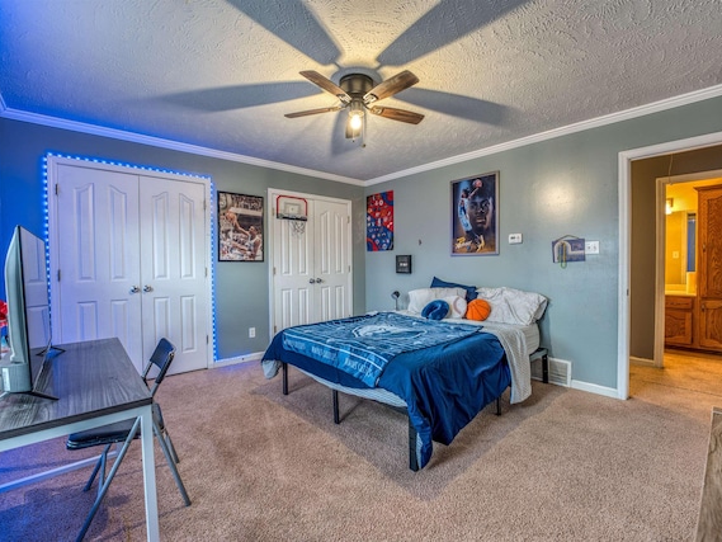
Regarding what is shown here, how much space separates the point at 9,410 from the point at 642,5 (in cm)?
325

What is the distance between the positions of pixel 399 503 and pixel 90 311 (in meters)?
3.32

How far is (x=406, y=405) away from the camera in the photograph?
6.74ft

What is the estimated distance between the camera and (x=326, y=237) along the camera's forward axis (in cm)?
503

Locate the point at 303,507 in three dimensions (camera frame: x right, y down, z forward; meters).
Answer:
(-0.29, 1.21, 1.75)

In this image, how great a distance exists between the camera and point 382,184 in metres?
5.23

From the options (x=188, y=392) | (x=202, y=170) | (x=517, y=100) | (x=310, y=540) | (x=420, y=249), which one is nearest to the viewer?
(x=310, y=540)

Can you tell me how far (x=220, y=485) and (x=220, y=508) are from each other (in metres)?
0.19

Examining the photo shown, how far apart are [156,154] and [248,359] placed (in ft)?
8.46

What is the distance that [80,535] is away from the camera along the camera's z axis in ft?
4.92

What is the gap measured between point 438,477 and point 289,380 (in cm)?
204

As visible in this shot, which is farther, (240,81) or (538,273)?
(538,273)

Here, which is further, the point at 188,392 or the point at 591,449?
the point at 188,392

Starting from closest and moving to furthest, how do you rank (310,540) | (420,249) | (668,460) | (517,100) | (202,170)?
1. (310,540)
2. (668,460)
3. (517,100)
4. (202,170)
5. (420,249)

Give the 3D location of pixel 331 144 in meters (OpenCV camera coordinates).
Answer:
(-0.31, -1.39, 3.73)

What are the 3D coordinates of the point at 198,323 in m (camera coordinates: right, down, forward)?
(-1.87, 0.60, 3.95)

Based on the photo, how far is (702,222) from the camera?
14.4 feet

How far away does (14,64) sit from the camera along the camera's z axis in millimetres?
2252

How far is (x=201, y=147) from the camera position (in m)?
3.88

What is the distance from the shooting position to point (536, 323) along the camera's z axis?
351 centimetres

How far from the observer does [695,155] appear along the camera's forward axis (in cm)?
373

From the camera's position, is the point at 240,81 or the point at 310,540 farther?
the point at 240,81

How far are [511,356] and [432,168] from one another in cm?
272
